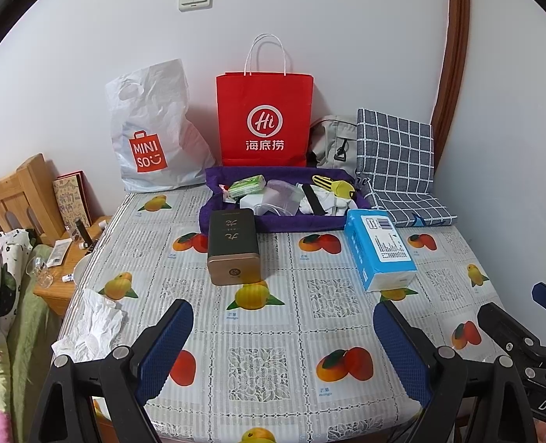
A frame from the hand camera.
Compared with the folded cloth at (401, 184), is the tray at (272, 223) closer to the camera?
Yes
Compared with the paper bag at (264, 119), is the tissue pack at (378, 251) closer to the camera?
Yes
Compared with the surface at (353, 110), is the tin at (233, 246) closer to the camera?
Yes
Compared with the surface at (323, 413), is the surface at (347, 77) closer to the camera?
No
